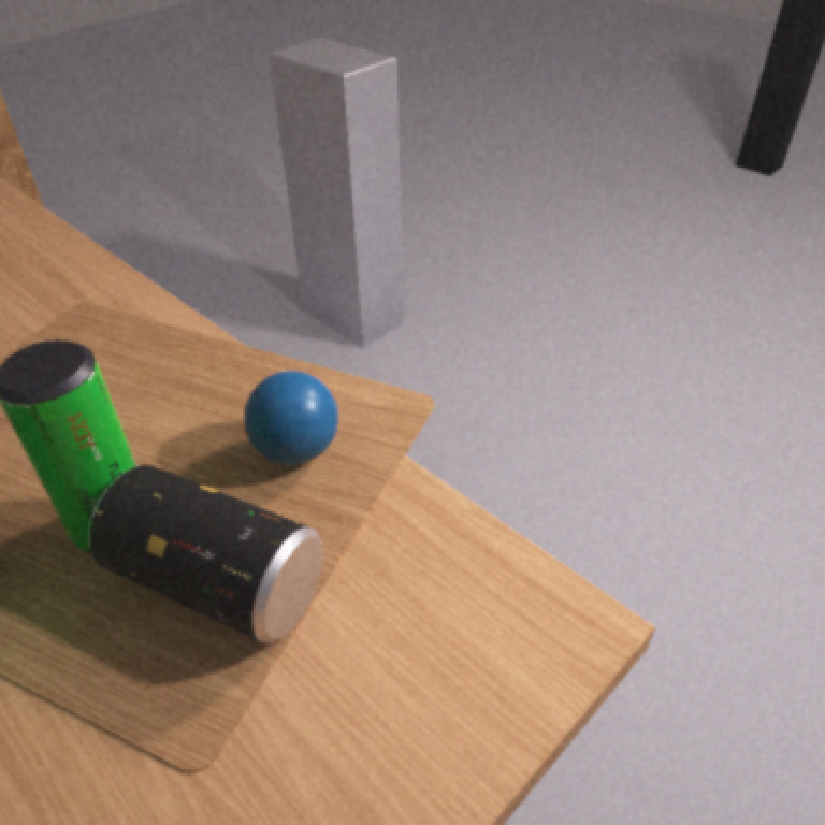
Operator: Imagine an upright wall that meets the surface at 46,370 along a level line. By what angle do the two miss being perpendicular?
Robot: ~0 deg
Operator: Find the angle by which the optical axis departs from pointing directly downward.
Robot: ~48 deg
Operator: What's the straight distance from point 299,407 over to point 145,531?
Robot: ~12.6 centimetres
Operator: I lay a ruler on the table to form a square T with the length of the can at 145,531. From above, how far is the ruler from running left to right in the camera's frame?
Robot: ~64 deg
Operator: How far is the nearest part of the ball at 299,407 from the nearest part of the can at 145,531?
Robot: ~5.1 centimetres
